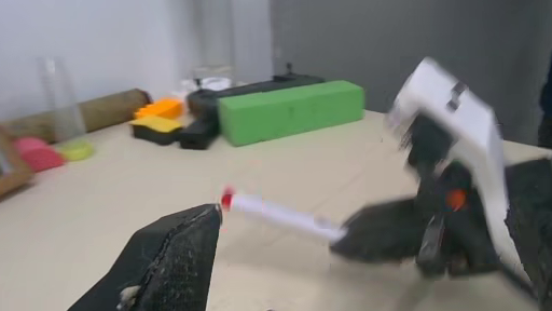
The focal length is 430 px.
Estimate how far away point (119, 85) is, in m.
0.673
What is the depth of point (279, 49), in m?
0.918
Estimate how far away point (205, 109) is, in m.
0.620
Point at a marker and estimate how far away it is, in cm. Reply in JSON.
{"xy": [305, 222], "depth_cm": 28.8}
